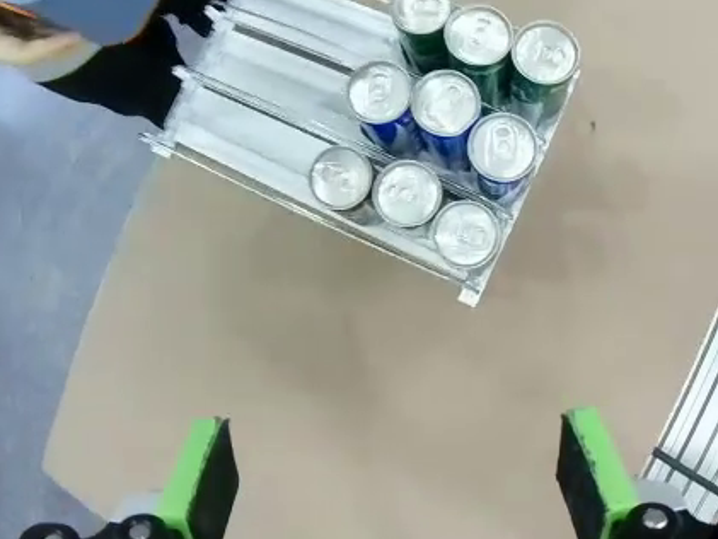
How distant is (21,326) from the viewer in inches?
67.39

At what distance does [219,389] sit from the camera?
62.3 cm

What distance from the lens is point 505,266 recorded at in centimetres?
56.8

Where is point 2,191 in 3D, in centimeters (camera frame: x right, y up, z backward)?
(-116.4, 23.4, -175.6)

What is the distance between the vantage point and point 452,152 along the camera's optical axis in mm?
482

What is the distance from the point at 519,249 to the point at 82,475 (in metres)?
0.558

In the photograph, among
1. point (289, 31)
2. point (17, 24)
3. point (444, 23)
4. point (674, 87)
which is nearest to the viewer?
point (17, 24)

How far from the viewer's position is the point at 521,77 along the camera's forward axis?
1.433ft

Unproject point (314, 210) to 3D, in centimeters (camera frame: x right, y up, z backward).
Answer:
(-4.4, 5.8, -60.5)

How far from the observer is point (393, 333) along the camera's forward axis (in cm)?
58.8

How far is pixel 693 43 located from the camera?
53.3 cm

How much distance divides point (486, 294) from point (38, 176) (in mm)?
1641

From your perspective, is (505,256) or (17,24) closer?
(17,24)

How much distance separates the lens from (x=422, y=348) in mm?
582

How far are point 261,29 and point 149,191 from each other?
21.5 cm

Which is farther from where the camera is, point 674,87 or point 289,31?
point 289,31

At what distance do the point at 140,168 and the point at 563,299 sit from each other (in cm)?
140.3
